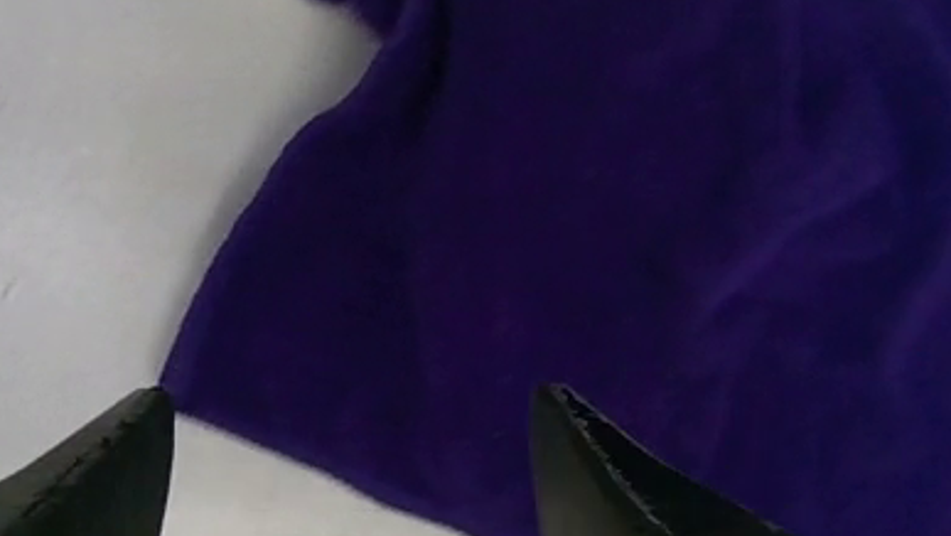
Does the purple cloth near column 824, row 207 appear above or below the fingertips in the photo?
Above.
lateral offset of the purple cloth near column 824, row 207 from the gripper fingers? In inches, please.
Right by 4.6 in.
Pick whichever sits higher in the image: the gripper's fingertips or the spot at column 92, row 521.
The gripper's fingertips.
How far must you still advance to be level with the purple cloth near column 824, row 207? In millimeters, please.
~92 mm.
